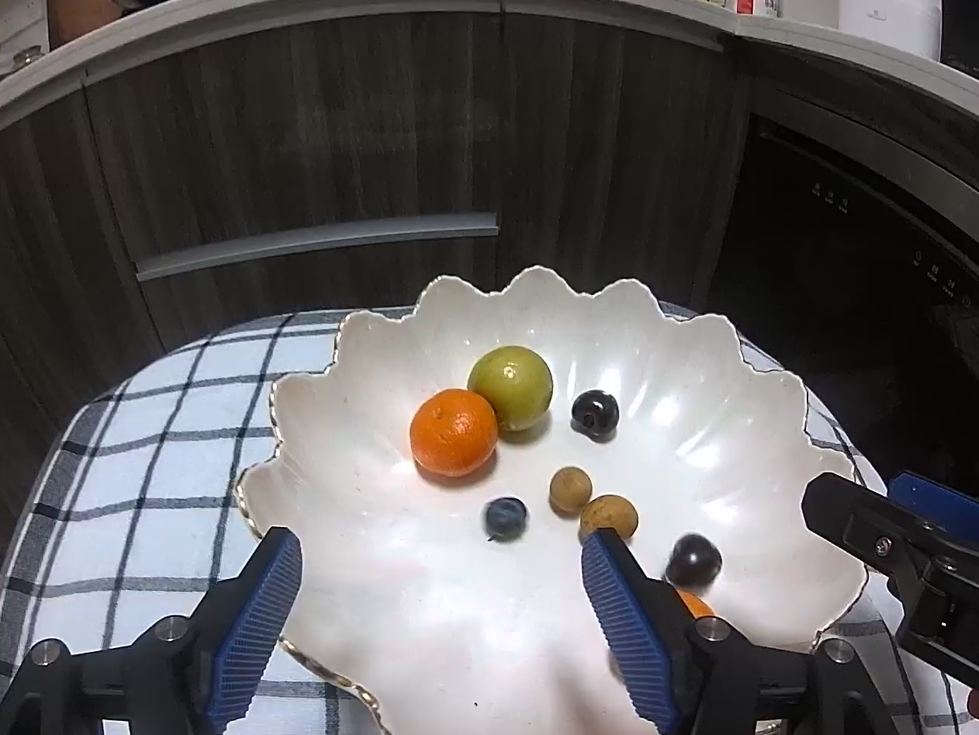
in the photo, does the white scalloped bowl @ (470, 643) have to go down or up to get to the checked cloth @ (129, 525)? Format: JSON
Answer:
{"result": "up"}
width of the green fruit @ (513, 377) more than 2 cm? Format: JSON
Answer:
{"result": true}
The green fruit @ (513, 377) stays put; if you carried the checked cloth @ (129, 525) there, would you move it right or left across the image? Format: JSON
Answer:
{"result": "right"}
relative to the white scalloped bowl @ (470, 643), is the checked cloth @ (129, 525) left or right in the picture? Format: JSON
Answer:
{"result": "left"}
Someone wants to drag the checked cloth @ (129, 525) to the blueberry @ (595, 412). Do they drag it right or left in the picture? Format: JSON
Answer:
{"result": "right"}
